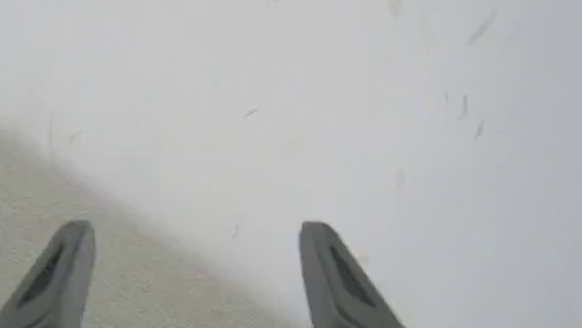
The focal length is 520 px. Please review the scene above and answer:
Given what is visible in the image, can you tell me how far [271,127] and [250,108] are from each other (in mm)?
27

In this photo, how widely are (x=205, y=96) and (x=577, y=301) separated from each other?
357 millimetres

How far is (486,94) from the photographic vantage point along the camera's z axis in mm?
412

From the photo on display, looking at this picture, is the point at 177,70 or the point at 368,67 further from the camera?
the point at 177,70

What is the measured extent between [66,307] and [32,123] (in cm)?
60.5

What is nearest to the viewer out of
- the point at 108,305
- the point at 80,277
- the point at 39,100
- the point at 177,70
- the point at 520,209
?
the point at 80,277

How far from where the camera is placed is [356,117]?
454 mm

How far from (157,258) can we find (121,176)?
0.17 m

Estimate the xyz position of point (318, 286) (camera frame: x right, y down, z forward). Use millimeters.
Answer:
(5, 22, 95)

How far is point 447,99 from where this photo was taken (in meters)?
0.42

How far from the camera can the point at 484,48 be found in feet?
1.32

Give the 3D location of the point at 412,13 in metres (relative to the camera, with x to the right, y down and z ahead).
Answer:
(0.089, -0.113, 0.410)

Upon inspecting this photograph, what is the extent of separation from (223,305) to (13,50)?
0.41m

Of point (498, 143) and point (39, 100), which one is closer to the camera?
point (498, 143)

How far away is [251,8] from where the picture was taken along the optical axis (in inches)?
17.89

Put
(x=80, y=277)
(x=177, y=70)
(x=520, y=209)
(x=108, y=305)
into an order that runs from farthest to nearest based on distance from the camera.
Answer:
1. (x=177, y=70)
2. (x=520, y=209)
3. (x=108, y=305)
4. (x=80, y=277)

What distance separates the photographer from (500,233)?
1.460 ft

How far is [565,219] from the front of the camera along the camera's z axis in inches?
16.70

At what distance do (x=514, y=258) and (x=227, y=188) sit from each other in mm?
261

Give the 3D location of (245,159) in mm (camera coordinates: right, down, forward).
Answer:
(-46, -4, 511)

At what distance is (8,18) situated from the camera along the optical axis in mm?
567

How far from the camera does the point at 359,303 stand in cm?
8.9

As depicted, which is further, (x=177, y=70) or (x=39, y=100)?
(x=39, y=100)
